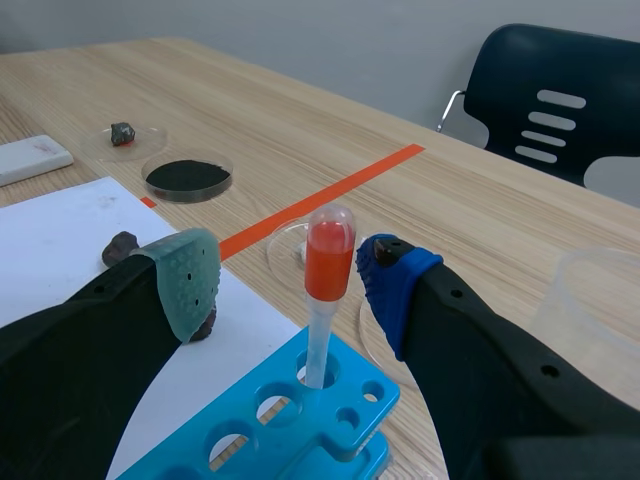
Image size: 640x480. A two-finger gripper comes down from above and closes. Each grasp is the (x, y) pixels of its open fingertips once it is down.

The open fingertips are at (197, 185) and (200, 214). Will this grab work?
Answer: Yes

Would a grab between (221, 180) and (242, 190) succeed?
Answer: Yes

